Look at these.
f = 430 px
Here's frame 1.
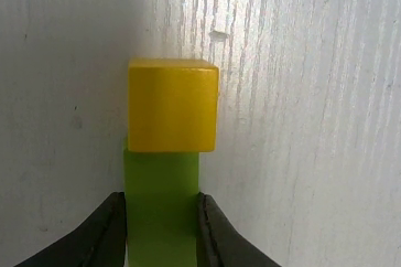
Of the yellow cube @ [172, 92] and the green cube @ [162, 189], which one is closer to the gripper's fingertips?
green cube
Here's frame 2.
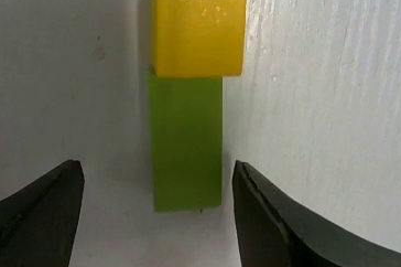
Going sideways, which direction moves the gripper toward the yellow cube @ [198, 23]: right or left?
right
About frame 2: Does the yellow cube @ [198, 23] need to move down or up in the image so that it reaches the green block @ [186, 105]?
down
